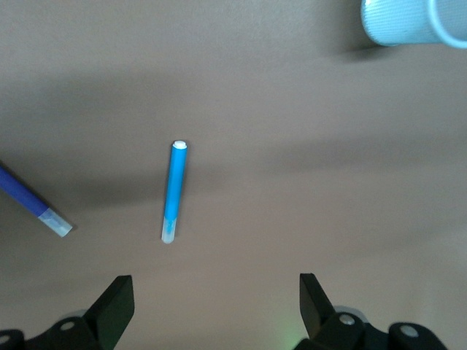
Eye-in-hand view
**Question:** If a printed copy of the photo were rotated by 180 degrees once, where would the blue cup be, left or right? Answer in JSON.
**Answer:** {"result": "left"}

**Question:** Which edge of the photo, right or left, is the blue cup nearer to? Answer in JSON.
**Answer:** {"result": "right"}

